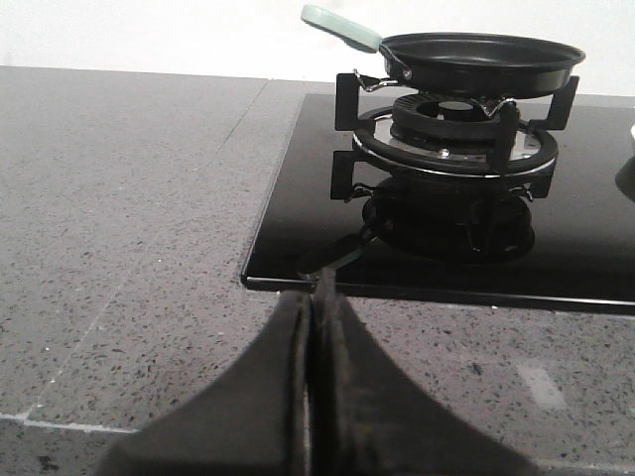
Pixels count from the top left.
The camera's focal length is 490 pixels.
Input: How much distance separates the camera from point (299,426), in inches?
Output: 2.9
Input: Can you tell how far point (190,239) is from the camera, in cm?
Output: 29.1
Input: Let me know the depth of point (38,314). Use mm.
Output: 225
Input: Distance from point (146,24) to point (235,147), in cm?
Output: 35.2
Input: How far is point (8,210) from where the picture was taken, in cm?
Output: 31.6
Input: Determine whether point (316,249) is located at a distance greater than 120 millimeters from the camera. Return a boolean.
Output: True
